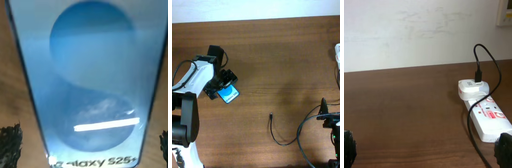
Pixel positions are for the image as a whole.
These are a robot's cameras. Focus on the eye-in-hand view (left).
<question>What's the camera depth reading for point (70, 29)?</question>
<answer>7.4 centimeters</answer>
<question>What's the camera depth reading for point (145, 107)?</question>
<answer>9.8 centimeters</answer>
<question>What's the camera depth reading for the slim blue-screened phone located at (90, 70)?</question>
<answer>8.5 centimeters</answer>
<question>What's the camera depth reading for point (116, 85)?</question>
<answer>9.0 centimeters</answer>
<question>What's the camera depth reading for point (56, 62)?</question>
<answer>8.3 centimeters</answer>
